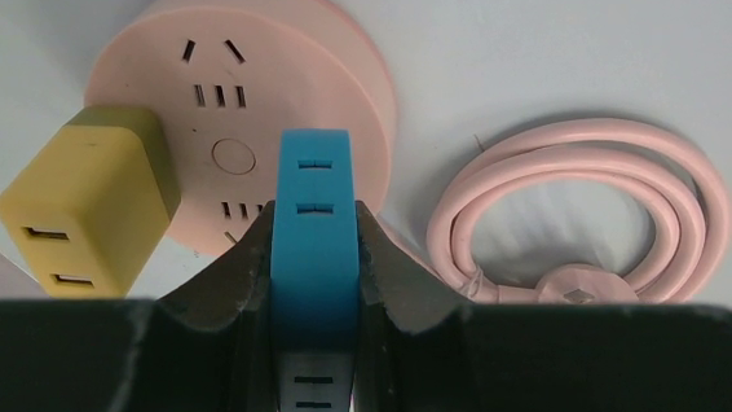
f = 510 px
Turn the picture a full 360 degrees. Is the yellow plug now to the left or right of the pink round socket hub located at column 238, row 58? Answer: Left.
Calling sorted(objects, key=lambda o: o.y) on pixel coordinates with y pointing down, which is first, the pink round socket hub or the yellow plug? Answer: The pink round socket hub.
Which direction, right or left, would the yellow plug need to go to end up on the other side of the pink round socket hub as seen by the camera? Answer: Right.
